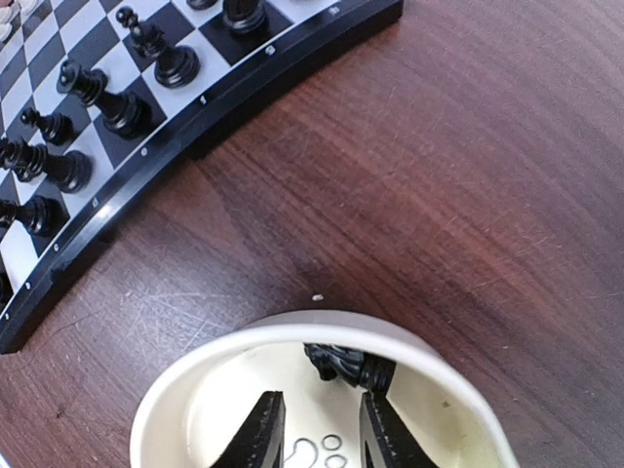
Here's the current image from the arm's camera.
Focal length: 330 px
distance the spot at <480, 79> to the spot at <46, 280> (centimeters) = 21.7
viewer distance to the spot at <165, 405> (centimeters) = 9.2
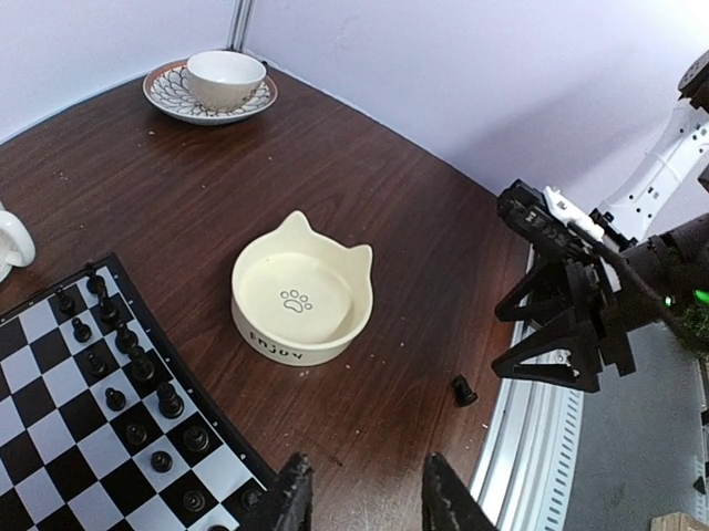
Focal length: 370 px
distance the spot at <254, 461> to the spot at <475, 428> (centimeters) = 21.3
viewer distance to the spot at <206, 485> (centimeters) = 21.6
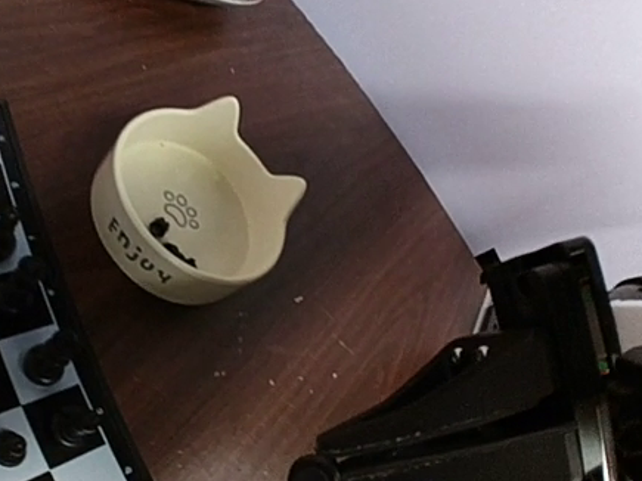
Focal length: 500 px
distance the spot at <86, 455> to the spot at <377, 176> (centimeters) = 44.7
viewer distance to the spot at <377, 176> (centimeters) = 56.9
